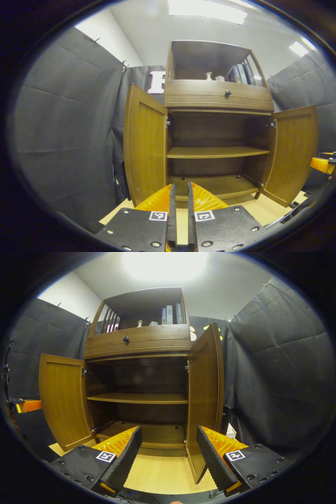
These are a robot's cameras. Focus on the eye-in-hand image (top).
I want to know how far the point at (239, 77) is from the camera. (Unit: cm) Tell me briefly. 60.9cm or so.
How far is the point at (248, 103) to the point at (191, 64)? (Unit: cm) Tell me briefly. About 66.6cm.
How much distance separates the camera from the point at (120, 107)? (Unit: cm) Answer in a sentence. That's 114.8cm.
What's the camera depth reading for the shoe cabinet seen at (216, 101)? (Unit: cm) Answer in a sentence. The depth is 46.8cm.
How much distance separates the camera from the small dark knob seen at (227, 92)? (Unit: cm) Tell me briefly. Approximately 44.6cm.
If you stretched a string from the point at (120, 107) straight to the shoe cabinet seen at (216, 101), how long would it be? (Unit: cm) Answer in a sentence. The distance is about 101.2cm.
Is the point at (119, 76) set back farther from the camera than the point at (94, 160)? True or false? true
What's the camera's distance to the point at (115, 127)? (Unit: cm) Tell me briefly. Depth: 111.5cm.
